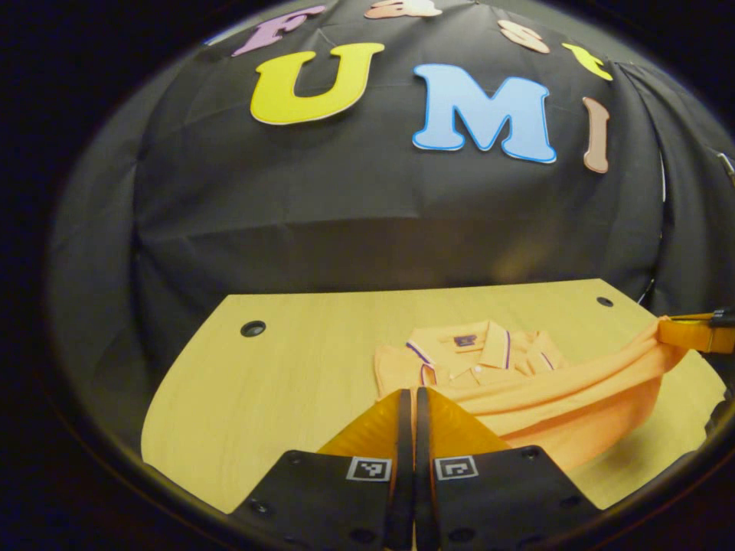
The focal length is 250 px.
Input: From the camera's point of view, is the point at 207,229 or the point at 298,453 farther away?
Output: The point at 207,229.
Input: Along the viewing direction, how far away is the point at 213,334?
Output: Around 17.5 inches.
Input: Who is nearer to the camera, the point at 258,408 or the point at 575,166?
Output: The point at 258,408.
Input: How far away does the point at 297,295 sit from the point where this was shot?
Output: Around 23.1 inches.
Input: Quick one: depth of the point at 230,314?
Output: Around 20.4 inches.
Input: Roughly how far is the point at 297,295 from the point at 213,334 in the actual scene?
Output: Around 9.3 inches.
